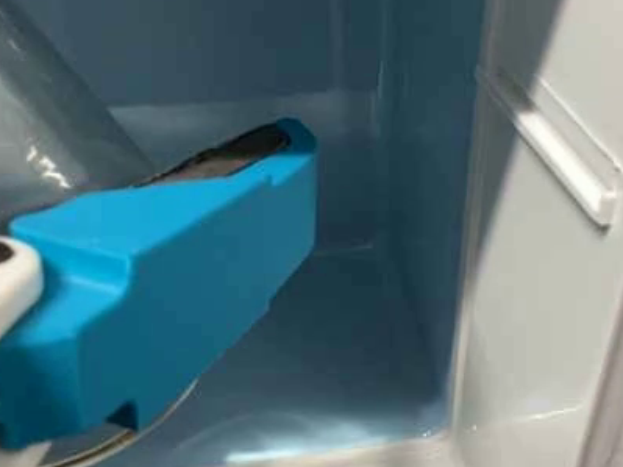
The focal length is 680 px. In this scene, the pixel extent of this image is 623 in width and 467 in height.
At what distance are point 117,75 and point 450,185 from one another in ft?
0.477

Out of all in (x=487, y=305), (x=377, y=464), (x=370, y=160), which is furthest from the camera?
(x=370, y=160)

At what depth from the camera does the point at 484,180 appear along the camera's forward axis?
18.7cm

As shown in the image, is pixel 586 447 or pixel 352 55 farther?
pixel 352 55

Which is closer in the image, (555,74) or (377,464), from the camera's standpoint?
(555,74)

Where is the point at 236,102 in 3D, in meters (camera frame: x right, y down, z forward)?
(-0.032, -0.056, 0.292)

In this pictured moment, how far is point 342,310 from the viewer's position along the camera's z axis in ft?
1.034

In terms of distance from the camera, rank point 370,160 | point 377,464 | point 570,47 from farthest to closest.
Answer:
1. point 370,160
2. point 377,464
3. point 570,47

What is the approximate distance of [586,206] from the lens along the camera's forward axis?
128mm

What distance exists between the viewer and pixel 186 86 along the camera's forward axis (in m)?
0.286

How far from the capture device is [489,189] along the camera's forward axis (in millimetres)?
184

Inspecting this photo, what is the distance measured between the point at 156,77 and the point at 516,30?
16.9cm

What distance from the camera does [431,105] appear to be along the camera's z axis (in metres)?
0.231

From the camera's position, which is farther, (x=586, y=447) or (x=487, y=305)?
(x=487, y=305)

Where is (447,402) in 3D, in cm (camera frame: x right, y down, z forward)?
(5.1, 6.4, 25.5)

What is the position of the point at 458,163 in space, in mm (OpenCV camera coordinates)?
(46, -22, 209)

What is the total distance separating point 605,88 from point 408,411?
0.179 m

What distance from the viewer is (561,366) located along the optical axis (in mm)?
153

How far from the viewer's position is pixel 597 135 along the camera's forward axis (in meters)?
0.125

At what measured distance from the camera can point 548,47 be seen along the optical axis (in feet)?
0.464

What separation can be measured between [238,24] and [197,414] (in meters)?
0.157

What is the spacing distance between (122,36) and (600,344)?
0.707ft

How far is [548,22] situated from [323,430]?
183 mm
